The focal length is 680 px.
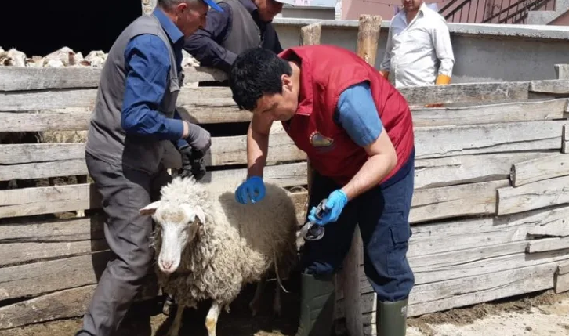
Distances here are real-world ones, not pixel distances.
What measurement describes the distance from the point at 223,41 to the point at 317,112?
1.63m

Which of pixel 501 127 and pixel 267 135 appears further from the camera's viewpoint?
pixel 501 127

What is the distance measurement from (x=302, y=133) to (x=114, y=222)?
1243 mm

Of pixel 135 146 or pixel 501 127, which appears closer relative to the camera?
pixel 135 146

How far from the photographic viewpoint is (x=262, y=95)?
3276 millimetres

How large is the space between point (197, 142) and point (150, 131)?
0.49 m

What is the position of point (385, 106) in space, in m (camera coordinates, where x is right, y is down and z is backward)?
(0.53, -0.32, -3.60)

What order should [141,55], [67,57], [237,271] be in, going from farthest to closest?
[67,57] > [237,271] > [141,55]

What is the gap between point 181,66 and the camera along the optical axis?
4089 mm

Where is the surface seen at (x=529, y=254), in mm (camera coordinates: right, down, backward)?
(1857, 658, -5254)

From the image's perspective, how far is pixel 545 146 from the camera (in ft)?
16.9

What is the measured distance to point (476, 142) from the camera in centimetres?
485

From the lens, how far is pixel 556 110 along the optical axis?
5233 millimetres

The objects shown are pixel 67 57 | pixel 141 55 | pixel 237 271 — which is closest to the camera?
pixel 141 55

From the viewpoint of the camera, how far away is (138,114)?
139 inches

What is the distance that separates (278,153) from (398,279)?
1.39 m

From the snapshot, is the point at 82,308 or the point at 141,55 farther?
the point at 82,308

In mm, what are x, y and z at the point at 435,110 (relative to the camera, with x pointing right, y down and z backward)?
(1066, -412, -4832)

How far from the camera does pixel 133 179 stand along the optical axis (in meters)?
3.90

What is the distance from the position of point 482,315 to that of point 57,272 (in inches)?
119

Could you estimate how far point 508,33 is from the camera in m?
7.79

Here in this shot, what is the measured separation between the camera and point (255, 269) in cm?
434

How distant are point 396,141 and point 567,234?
2418 millimetres
